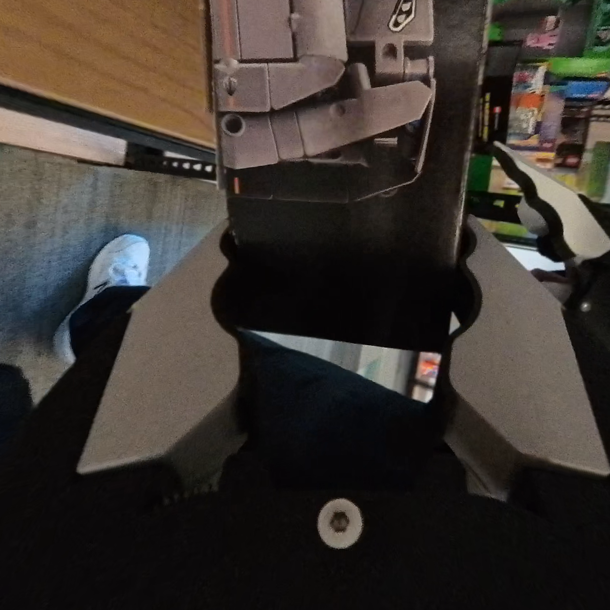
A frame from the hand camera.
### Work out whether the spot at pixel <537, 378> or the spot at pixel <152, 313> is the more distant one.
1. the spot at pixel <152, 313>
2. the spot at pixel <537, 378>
1

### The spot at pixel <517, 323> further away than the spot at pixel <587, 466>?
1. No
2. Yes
2

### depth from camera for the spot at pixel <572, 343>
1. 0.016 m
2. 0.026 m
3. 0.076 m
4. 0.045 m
3

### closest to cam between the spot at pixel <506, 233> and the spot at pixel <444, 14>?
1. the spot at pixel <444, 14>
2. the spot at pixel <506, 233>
1

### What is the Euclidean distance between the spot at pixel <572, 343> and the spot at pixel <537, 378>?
0.014 m

